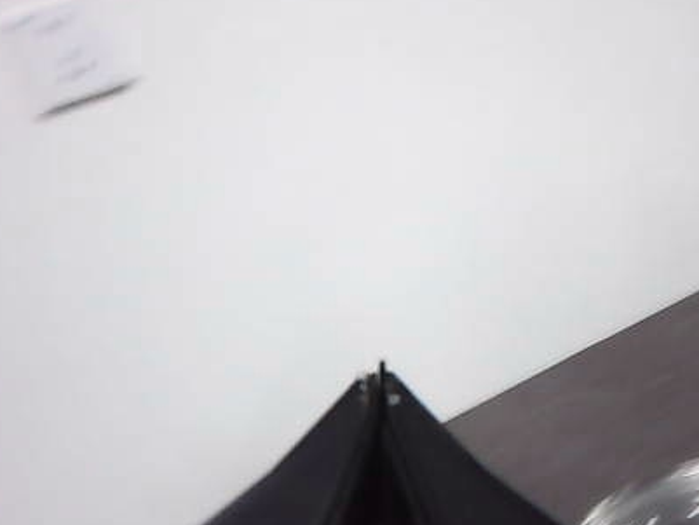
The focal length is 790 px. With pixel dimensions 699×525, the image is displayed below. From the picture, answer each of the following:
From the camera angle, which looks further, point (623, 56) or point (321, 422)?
point (623, 56)

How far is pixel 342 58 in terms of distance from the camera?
33.30 inches

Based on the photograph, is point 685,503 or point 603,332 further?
point 603,332

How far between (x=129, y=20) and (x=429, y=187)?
0.360m

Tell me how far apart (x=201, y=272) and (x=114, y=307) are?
93mm

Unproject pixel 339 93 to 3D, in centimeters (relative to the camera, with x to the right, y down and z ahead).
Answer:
(-1.1, -18.3, 85.0)

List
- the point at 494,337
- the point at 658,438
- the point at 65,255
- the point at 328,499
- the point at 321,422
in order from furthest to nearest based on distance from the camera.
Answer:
the point at 494,337
the point at 65,255
the point at 658,438
the point at 321,422
the point at 328,499

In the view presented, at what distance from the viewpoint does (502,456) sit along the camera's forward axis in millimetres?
803

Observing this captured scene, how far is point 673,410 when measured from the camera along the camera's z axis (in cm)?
77.0

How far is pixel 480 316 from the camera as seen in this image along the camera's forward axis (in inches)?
36.66

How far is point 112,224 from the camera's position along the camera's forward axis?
2.655ft

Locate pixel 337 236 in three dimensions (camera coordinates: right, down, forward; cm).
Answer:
(-1.3, -2.9, 87.4)

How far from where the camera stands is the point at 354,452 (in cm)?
10.3

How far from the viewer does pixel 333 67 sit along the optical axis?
84.5cm

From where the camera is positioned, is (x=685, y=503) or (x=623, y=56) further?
(x=623, y=56)

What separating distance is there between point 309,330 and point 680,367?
0.403m

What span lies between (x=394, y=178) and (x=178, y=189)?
23.5 cm

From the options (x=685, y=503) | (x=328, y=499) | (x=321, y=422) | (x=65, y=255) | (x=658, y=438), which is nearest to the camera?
(x=328, y=499)

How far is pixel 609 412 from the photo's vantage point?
0.812 meters

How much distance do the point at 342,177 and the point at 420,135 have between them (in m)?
0.101

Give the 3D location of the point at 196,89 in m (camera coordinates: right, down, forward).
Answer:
(-0.157, -0.177, 0.813)

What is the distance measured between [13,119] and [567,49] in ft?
1.968

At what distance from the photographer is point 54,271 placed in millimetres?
801
